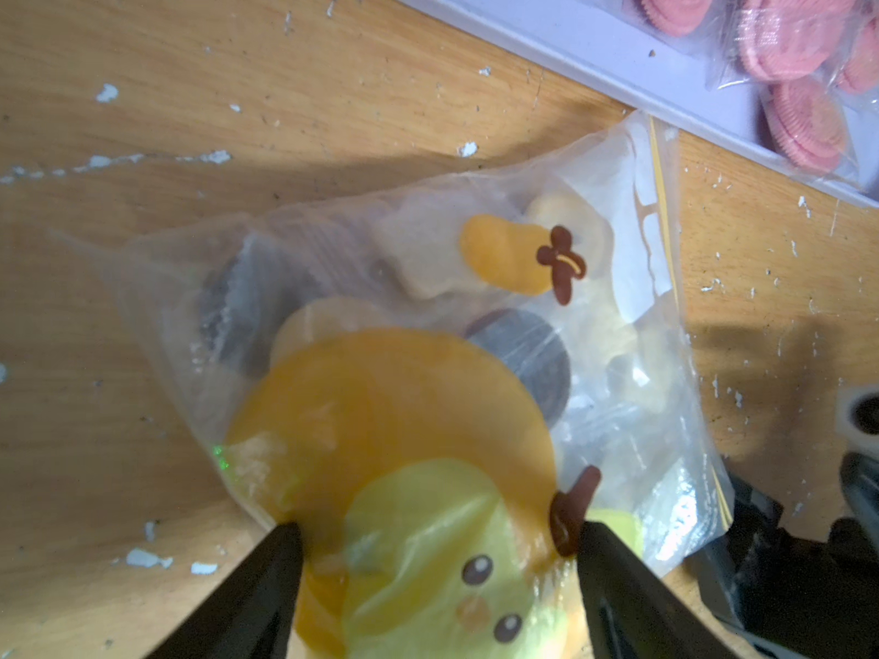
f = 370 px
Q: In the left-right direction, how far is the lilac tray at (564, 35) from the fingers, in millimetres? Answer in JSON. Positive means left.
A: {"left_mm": -47}
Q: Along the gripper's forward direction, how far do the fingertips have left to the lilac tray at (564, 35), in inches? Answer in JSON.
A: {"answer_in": 4.0}
